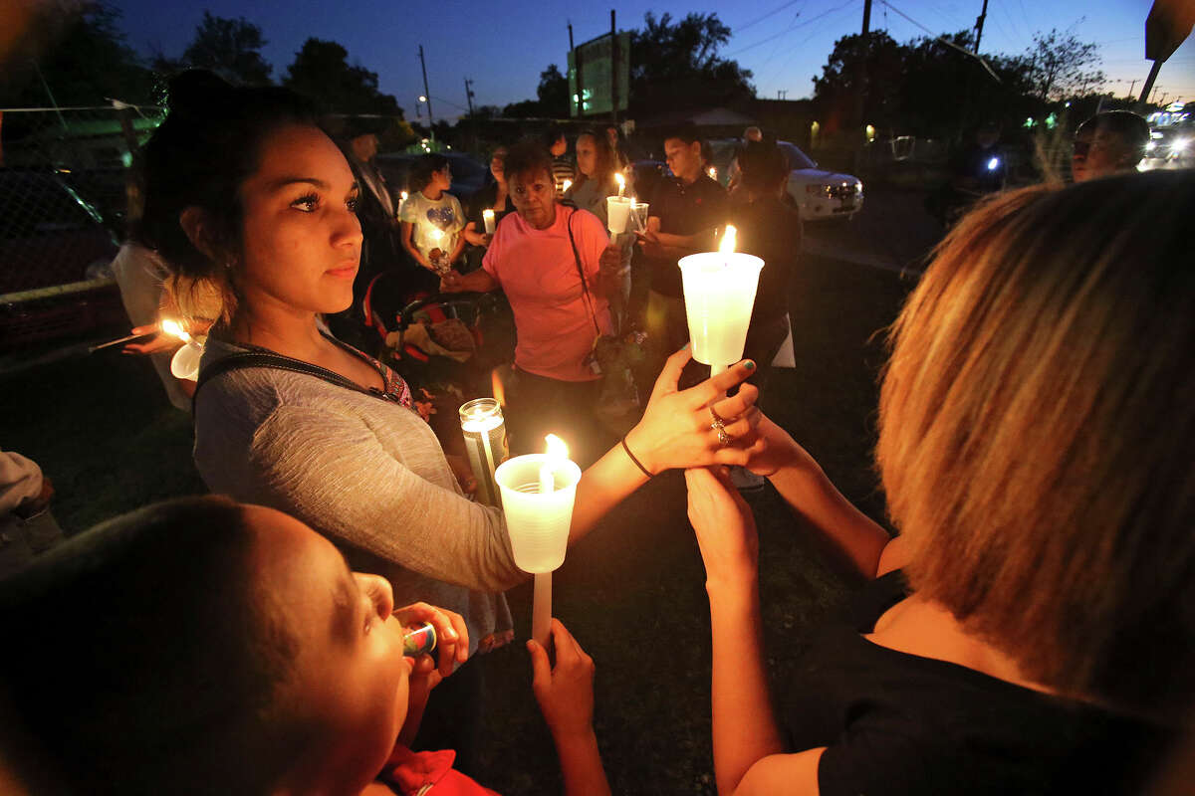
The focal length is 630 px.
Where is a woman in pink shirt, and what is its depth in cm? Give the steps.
Location: (549, 302)
Endpoints: (532, 142), (580, 455)
Span in pixels = sqrt((580 - 532)^2 + (455 - 142)^2) = 317 px
True span ≈ 91.7 cm
Depth = focal length * true span / span in pixels = 630 * 91.7 / 317 = 182.2 cm
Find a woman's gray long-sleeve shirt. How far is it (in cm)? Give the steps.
Location: (358, 485)
Endpoints: (204, 363), (510, 621)
Span in pixels = sqrt((510 - 204)^2 + (621 - 363)^2) = 400 px
True span ≈ 42.9 cm
Depth = focal length * true span / span in pixels = 630 * 42.9 / 400 = 67.6 cm
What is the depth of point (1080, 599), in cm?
45.6
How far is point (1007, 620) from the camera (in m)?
0.490
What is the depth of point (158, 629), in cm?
38.9
